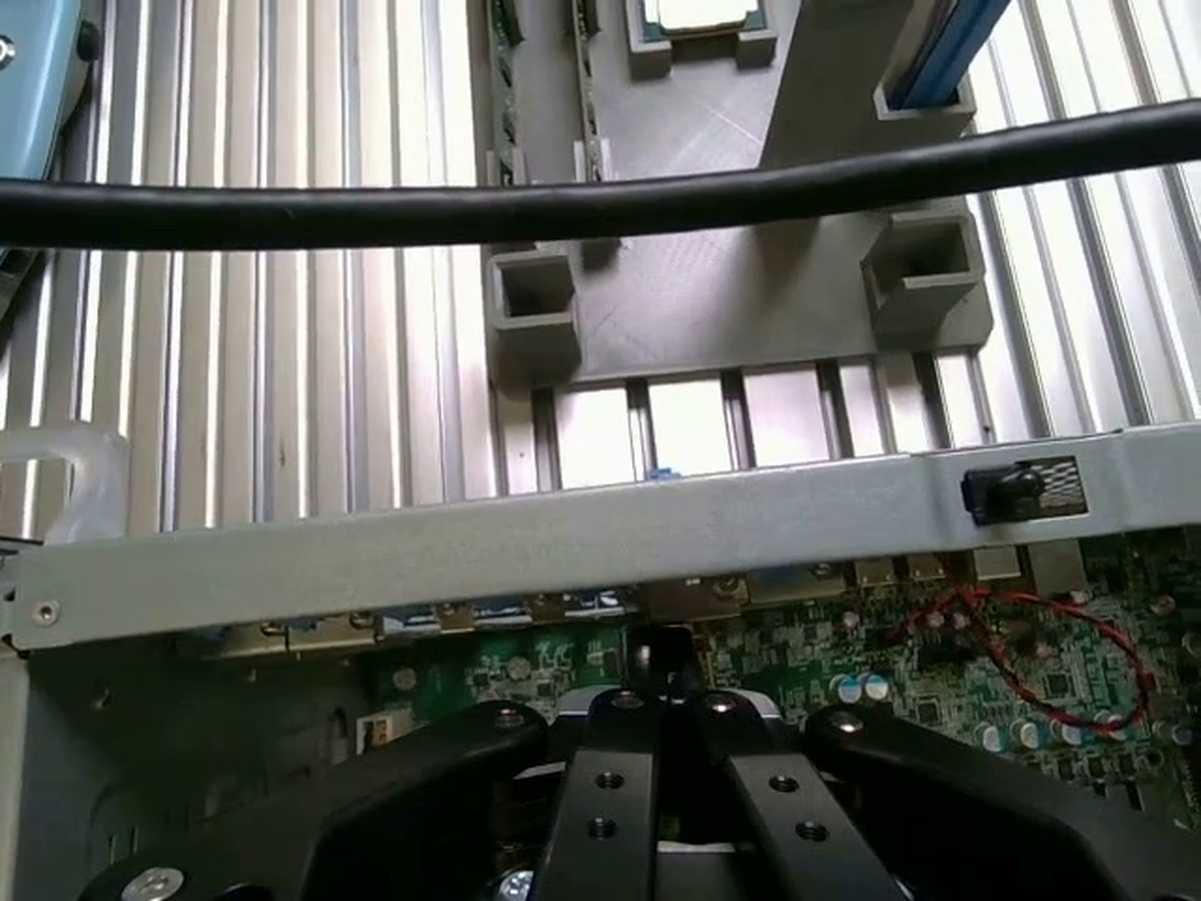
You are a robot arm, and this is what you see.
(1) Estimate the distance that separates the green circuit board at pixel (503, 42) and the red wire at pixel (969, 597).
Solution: 30.1 cm
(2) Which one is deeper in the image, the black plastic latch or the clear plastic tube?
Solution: The clear plastic tube
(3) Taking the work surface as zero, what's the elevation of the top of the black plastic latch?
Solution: 17.8 cm
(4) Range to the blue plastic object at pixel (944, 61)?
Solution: 26.0 cm
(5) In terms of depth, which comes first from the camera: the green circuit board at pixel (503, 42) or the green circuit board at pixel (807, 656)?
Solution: The green circuit board at pixel (807, 656)
